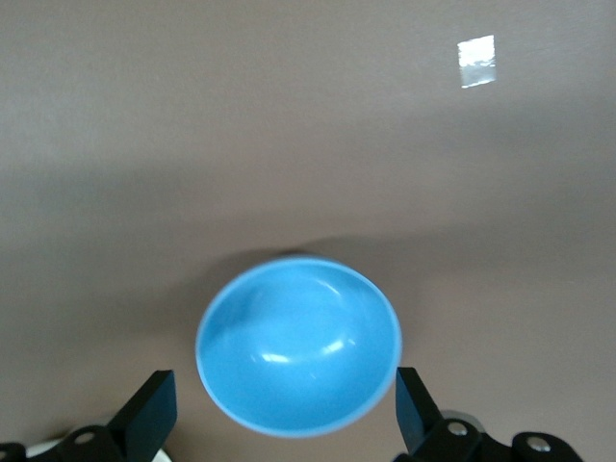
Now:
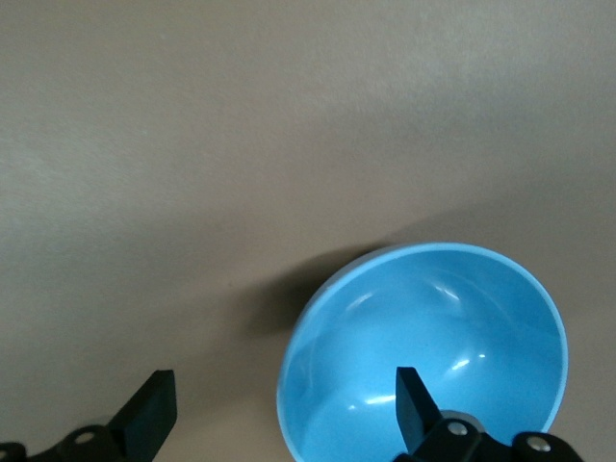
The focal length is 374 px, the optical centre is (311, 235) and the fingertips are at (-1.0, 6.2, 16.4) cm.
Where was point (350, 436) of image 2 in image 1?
[246, 377]
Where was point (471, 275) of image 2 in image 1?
[353, 288]
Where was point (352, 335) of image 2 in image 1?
[262, 306]
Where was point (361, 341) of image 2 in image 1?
[268, 312]
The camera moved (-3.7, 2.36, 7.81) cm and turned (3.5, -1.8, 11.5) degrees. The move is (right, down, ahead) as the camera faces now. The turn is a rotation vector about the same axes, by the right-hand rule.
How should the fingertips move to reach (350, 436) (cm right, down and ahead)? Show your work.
Same point in image 1: (246, 377)
Lens distortion: small
Without the rotation = (246, 377) rotated by (-3.5, 1.8, -11.5) degrees = (289, 412)
Parallax in x = 289 − 350 = -61 px
Pixels from centre = 289 − 311 = -22 px
Depth = (focal length × move right − pixels from centre × move ahead) / parallax = (374 × (-3.7) − (-22) × 7.81) / (-61) = (-1383.8 − (-171.82)) / (-61) = -1211.98 / (-61) = 19.9 cm
Right of the camera ≈ 2.1 cm
Down from the camera ≈ 10.9 cm
Offset = (right, down, depth) − fingertips = (2.1, 10.9, 19.9) − (-1.0, 6.2, 16.4) = (3.1, 4.7, 3.5) cm
Is that point where the fingertips would close? no
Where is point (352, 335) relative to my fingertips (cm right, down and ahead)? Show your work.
Same point in image 1: (262, 306)
Lens distortion: small
Without the rotation = (262, 306) rotated by (-3.5, 1.8, -11.5) degrees = (291, 337)
Parallax in x = 291 − 352 = -61 px
Pixels from centre = 291 − 311 = -20 px
Depth = (focal length × move right − pixels from centre × move ahead) / parallax = (374 × (-3.7) − (-20) × 7.81) / (-61) = (-1383.8 − (-156.2)) / (-61) = -1227.6 / (-61) = 20.1 cm
Right of the camera = (x − centre x) × depth / focal length = (352 − 311) × 20.1 / 374 = 2.2 cm
Down from the camera = (y − centre y) × depth / focal length = (335 − 235) × 20.1 / 374 = 5.4 cm
Offset = (right, down, depth) − fingertips = (2.2, 5.4, 20.1) − (-1.0, 6.2, 16.4) = (3.2, -0.8, 3.7) cm
Is that point where the fingertips would close? no
